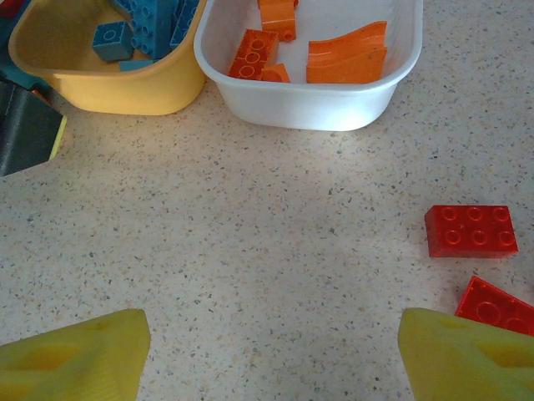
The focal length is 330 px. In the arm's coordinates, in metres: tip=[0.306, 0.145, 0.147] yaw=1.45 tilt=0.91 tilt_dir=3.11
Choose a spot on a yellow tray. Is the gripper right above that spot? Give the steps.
Yellow tray: pixel (125, 92)
Going straight down, the gripper lands at: (295, 344)
Offset right in the image ≈ -0.126 m
Offset up in the image ≈ 0.186 m
Image right, in the arm's axes = (cos(yaw), sin(yaw)) = (cos(1.45), sin(1.45)) = (0.121, 0.993)
Image up, in the arm's axes = (-sin(yaw), cos(yaw)) = (-0.993, 0.121)
Move = offset right × image right + offset up × image up = -0.126 × (0.121, 0.993) + 0.186 × (-0.993, 0.121) = (-0.200, -0.103) m
New position = tip + move = (0.306, 0.145) + (-0.200, -0.103) = (0.106, 0.042) m
Length of the move = √((-0.200)² + (-0.103)²) = 0.225 m
Lined up (within 0.02 m)? 0.225 ≥ 0.02, so no
